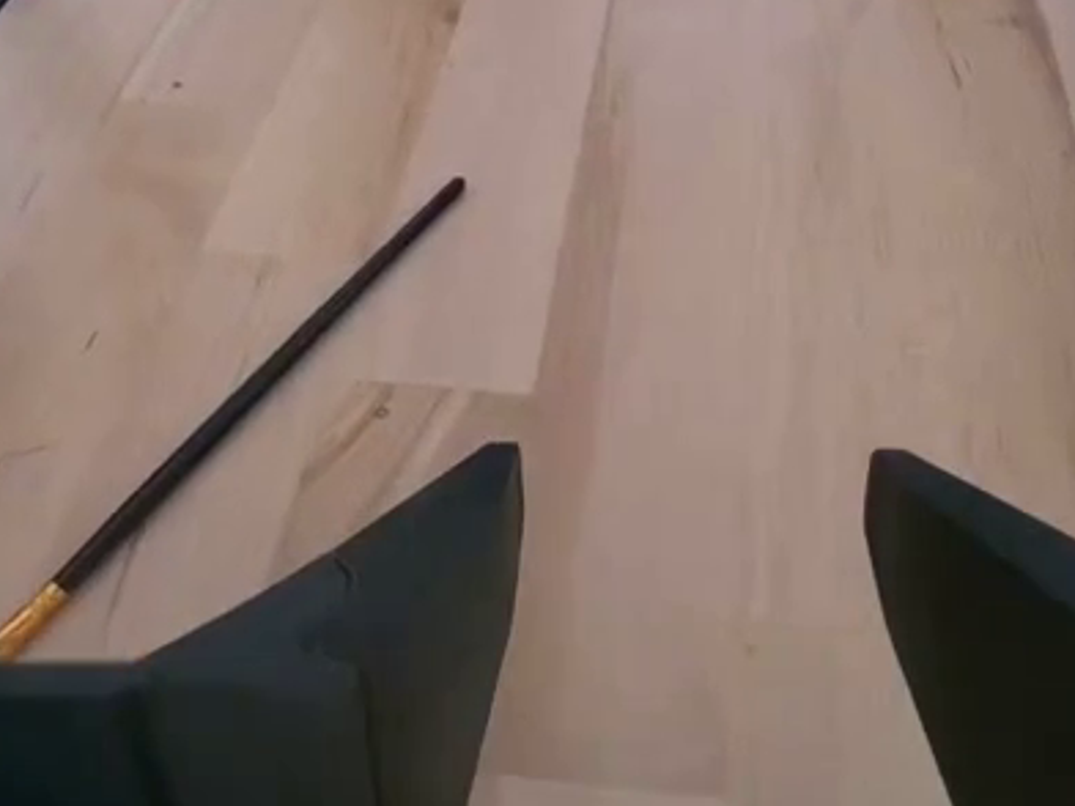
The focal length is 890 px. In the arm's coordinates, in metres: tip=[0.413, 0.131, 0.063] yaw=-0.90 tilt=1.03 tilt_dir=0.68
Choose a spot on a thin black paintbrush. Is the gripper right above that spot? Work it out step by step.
Thin black paintbrush: at (15, 634)
Going straight down, the gripper lands at: (681, 690)
Error right in the picture ≈ -0.128 m
Error up in the picture ≈ 0.009 m
Picture right, in the arm's axes = (cos(yaw), sin(yaw)) = (cos(-0.90), sin(-0.90)) = (0.622, -0.783)
Picture up, in the arm's axes = (-sin(yaw), cos(yaw)) = (0.783, 0.622)
Move = error right · picture right + error up · picture up = -0.128 · (0.622, -0.783) + 0.009 · (0.783, 0.622) = (-0.073, 0.106) m
Goal = tip + move = (0.413, 0.131) + (-0.073, 0.106) = (0.340, 0.237) m
Distance to move = √((-0.073)² + 0.106²) = 0.129 m
Lined up (within 0.02 m)? 0.129 ≥ 0.02, so no
